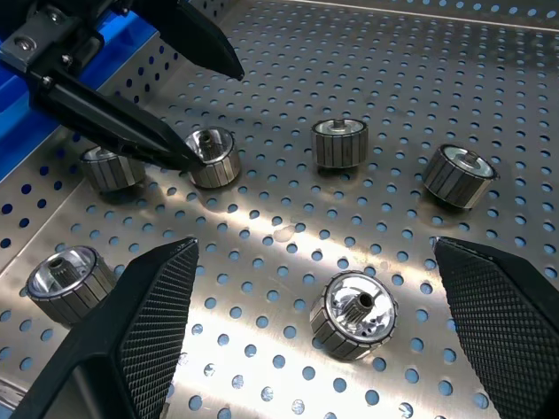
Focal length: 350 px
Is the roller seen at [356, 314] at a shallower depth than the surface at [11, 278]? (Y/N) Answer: Y
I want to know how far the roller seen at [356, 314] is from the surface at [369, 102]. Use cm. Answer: approx. 19.6 centimeters
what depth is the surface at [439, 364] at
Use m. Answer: approx. 0.177 meters
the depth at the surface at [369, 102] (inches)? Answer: approx. 11.6 inches
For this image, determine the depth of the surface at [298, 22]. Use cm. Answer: approx. 37.2 centimeters
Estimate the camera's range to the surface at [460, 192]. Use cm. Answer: approx. 21.6 centimeters
